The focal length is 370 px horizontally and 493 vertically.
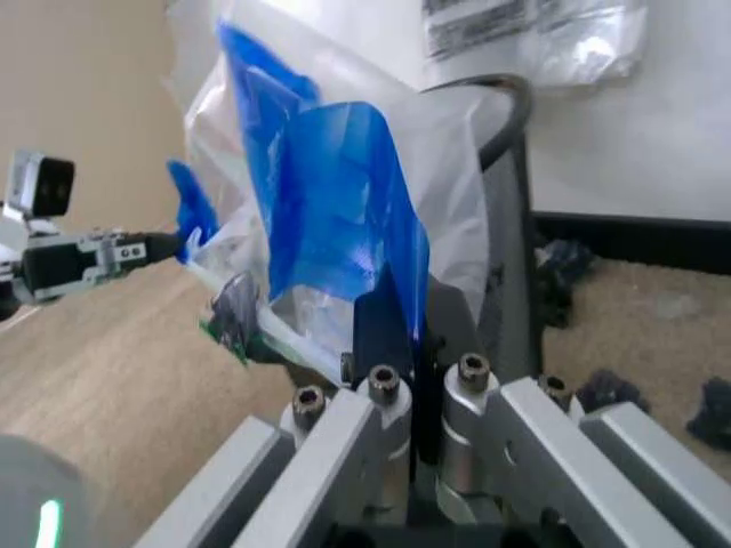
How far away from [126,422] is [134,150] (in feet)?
5.491

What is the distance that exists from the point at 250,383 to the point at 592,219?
1.891ft

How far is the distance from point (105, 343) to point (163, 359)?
40.4cm

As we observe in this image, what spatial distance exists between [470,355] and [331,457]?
0.150 feet

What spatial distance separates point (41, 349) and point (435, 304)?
1754 millimetres

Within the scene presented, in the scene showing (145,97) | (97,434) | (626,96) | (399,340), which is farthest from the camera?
(145,97)

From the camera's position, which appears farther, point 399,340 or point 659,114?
point 659,114

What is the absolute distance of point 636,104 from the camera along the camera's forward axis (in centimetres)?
41.4

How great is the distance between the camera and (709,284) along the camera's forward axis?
0.415 meters

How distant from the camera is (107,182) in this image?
1.988 metres

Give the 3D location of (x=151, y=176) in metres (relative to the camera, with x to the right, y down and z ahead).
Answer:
(-1.190, -0.427, 2.084)

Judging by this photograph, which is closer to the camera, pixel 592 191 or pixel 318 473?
pixel 318 473

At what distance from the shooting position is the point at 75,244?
1.014ft

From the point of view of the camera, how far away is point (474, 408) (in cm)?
8.8

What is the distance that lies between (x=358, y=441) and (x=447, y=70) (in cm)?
43.9

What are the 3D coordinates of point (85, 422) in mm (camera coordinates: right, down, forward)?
(-621, 246, 823)

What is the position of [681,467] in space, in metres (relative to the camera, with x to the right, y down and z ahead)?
(0.057, 0.025, 0.065)

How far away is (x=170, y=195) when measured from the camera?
2127 millimetres

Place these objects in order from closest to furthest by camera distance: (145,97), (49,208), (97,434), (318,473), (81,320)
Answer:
1. (318,473)
2. (49,208)
3. (97,434)
4. (81,320)
5. (145,97)

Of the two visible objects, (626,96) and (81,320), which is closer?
(626,96)

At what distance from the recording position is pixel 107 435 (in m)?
0.743

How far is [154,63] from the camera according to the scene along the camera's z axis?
2021 mm

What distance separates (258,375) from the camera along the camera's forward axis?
668 millimetres
